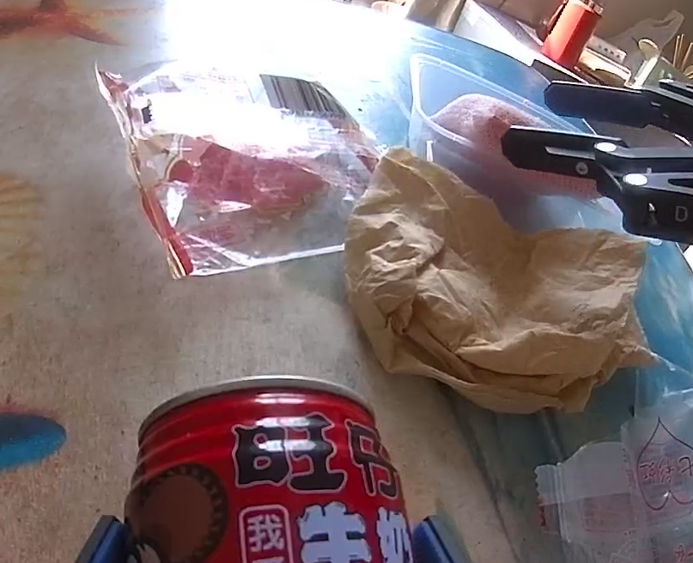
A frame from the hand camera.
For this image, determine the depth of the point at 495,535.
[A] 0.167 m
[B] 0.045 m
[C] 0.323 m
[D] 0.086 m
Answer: [A]
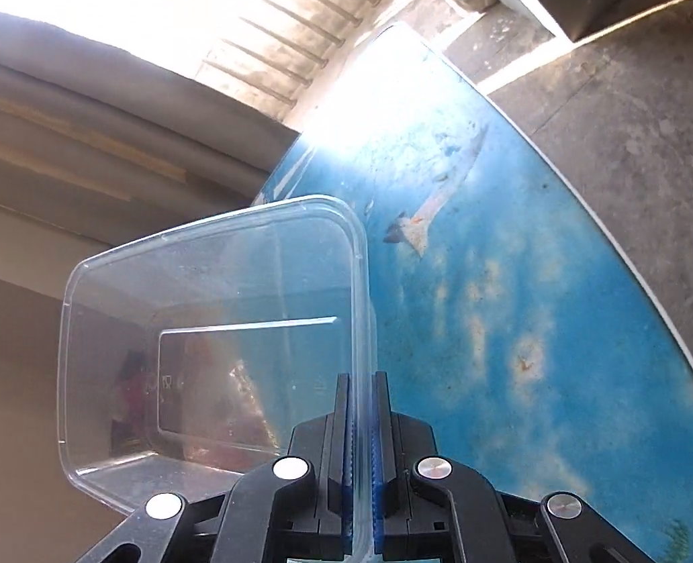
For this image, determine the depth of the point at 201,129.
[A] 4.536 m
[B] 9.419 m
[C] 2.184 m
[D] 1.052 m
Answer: [D]
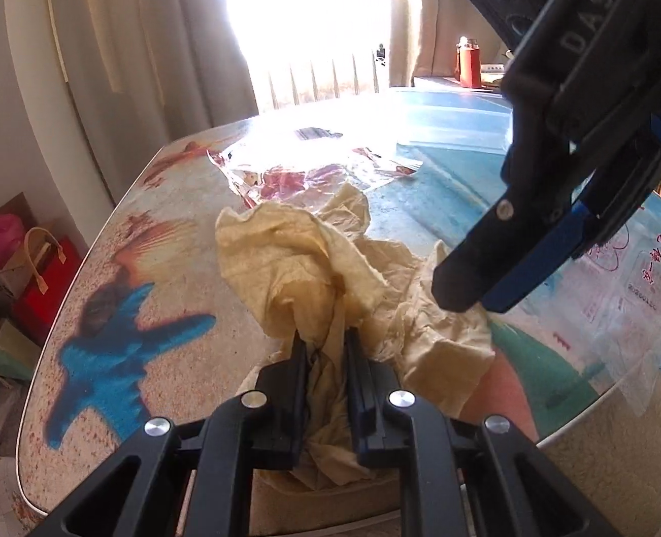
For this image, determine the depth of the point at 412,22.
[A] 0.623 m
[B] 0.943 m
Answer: [B]
